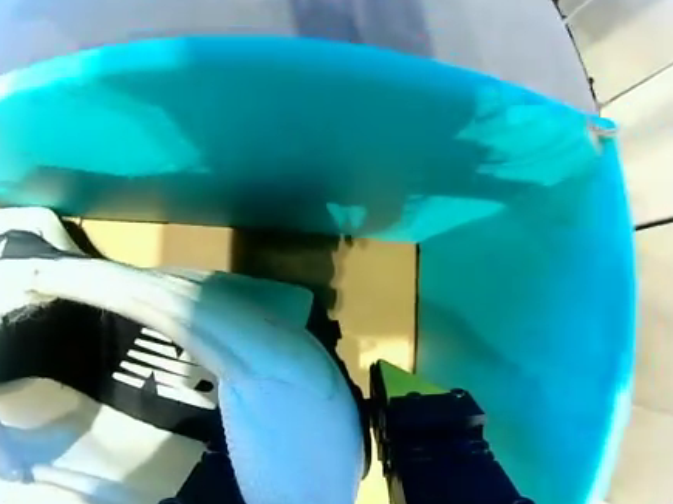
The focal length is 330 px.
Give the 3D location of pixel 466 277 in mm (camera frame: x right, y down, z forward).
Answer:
(56, 11, 133)

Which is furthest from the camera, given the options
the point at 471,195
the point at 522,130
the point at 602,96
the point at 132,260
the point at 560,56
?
the point at 602,96

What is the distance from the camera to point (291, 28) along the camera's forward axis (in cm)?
20.4

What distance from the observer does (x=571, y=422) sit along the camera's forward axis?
65 millimetres

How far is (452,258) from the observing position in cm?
14.6

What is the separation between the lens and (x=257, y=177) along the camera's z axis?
0.101 metres

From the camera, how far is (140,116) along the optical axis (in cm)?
6.1

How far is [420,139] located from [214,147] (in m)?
0.053

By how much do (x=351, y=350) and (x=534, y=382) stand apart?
10.9cm

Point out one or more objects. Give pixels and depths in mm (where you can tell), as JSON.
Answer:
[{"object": "white shoe", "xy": [271, 391]}, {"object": "shoebox", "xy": [322, 153], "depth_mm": 84}]

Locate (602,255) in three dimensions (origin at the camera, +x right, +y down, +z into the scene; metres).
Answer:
(0.066, 0.002, 0.062)

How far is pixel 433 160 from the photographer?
0.083 metres

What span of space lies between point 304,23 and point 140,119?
20.4cm

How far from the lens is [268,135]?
0.074 metres

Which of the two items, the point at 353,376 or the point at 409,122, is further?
the point at 353,376

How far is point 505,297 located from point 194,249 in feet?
0.511

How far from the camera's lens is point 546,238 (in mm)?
84

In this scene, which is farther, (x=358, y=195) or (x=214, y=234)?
(x=214, y=234)
